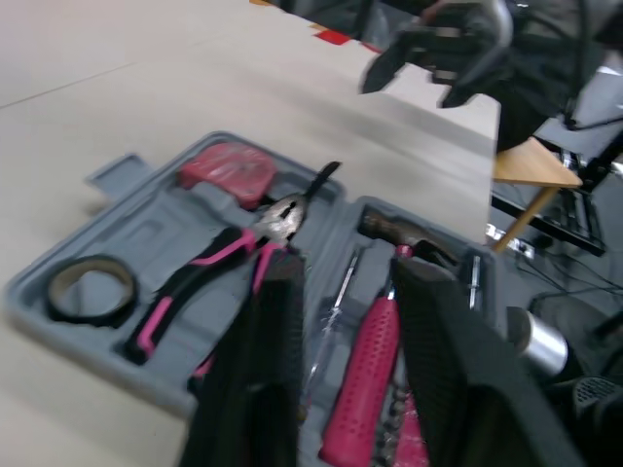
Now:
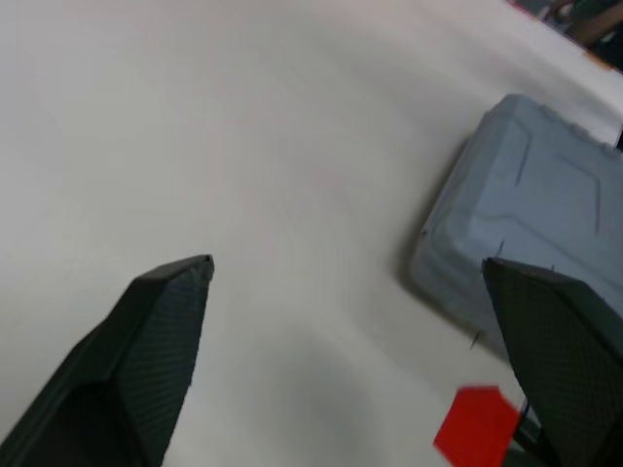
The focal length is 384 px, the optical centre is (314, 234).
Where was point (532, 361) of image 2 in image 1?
on the gripper
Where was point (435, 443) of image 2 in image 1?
out of view
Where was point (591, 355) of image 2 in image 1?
on the gripper
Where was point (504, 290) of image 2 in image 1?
on the gripper
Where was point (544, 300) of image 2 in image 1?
on the gripper
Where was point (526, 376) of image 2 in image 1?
on the gripper
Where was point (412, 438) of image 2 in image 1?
out of view
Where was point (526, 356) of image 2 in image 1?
on the gripper
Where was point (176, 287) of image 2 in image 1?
on the gripper
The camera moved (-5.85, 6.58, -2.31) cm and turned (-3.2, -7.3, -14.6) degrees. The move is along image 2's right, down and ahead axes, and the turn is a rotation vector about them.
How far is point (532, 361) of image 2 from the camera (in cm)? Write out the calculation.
Match in image 1: it moves with the camera, so can't triangulate
Estimated depth ≈ 7.8 cm
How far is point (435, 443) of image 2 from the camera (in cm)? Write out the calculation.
Match in image 1: out of view, so can't triangulate
Estimated depth ≈ 15.4 cm
